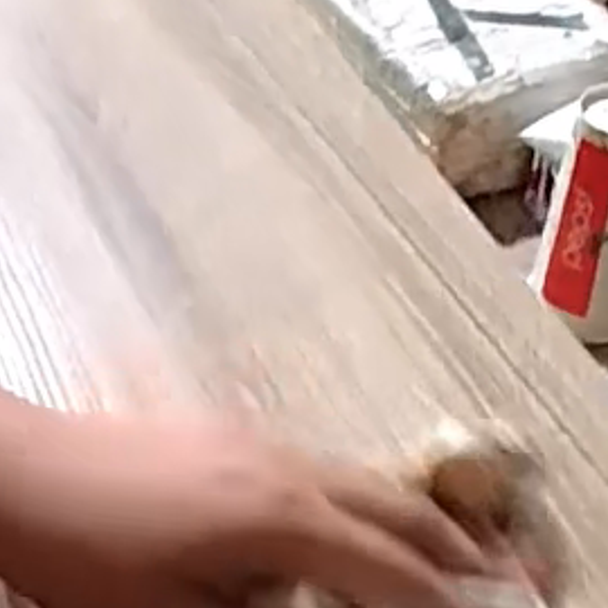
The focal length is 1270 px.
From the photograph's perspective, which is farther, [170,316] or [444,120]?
[444,120]

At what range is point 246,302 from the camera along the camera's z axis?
0.540 meters

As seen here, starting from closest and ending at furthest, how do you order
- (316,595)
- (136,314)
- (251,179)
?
(316,595)
(136,314)
(251,179)

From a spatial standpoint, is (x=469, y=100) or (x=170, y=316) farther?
(x=469, y=100)

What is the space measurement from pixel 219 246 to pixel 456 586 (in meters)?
0.226

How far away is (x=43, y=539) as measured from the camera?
364mm

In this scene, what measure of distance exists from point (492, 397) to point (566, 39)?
616 mm

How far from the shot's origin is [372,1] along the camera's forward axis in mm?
1085

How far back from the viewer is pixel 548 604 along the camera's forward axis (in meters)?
0.422

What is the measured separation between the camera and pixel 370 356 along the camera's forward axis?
1.703 feet

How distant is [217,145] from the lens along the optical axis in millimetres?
641

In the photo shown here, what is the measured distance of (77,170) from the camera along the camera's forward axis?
614 mm

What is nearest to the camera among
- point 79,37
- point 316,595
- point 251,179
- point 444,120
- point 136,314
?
point 316,595

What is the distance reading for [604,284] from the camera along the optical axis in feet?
2.856

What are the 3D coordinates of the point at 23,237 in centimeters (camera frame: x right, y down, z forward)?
(-12.7, -3.0, 57.0)

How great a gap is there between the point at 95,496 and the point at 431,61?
719 mm

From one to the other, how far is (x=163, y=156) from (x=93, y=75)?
10.3cm

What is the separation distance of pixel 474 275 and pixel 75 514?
26.1cm

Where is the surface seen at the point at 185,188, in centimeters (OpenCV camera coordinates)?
(-5.7, -5.6, 60.7)

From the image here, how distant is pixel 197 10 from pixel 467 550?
17.98 inches

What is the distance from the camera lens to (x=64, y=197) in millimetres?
599

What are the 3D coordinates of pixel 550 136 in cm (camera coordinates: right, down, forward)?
(18.6, -12.7, 94.9)
